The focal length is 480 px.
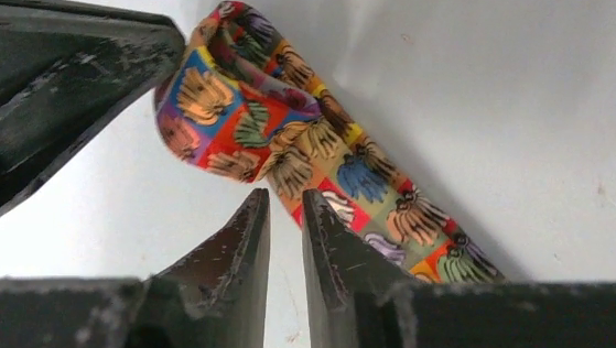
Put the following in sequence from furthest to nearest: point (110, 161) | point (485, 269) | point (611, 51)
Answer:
point (110, 161), point (485, 269), point (611, 51)

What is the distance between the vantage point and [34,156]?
0.146m

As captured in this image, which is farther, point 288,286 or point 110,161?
point 110,161

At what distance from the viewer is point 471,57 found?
0.146 meters

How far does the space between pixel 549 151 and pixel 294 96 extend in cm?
8.0

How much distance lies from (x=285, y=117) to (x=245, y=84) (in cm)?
1.7

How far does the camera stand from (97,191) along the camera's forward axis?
246 millimetres

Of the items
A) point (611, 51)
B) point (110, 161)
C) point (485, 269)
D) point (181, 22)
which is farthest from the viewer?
point (110, 161)

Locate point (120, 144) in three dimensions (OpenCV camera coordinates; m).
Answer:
(-0.093, -0.014, 0.230)

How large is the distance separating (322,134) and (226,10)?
0.186ft

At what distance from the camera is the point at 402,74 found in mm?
157

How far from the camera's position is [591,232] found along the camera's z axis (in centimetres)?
14.2

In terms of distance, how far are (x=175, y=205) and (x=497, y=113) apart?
14.5cm

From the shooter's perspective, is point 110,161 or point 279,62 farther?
point 110,161

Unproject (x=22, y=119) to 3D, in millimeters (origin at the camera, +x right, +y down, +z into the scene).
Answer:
(-88, -17, 140)

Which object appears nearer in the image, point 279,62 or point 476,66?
point 476,66

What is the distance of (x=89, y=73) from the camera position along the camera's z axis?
144 millimetres

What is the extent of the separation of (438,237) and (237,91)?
79 millimetres

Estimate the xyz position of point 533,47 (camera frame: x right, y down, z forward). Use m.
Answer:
(0.065, -0.037, 0.138)

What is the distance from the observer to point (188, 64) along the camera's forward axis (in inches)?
5.75

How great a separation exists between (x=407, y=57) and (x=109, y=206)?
0.172 m

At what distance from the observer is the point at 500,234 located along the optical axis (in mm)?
154

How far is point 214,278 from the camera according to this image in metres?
0.084
